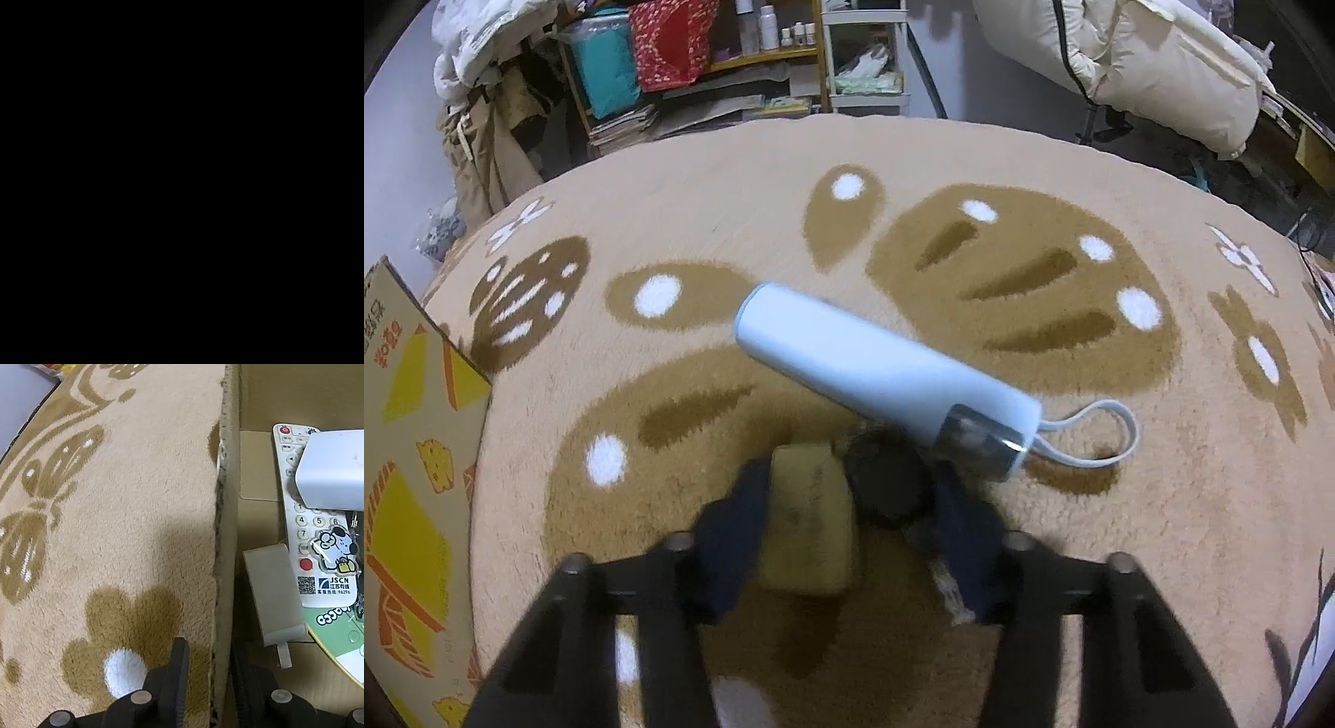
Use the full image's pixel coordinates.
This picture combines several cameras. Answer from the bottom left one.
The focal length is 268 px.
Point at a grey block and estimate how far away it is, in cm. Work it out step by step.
Location: (275, 605)
Edges: (254, 612), (301, 602)
Size in the image = sqrt((301 - 254)^2 + (612 - 602)^2) = 48 px
Actual size: about 2.4 cm
Depth = focal length * actual size / size in the image = 268 * 2.4 / 48 = 13.4 cm
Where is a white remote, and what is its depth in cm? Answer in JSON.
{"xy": [303, 520], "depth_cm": 15.4}
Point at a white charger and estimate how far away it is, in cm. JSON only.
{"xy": [352, 469], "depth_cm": 11.8}
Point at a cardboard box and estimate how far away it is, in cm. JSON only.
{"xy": [224, 537], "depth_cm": 6.9}
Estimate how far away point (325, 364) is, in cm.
11.8
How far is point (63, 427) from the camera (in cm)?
25.3
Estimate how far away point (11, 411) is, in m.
0.689
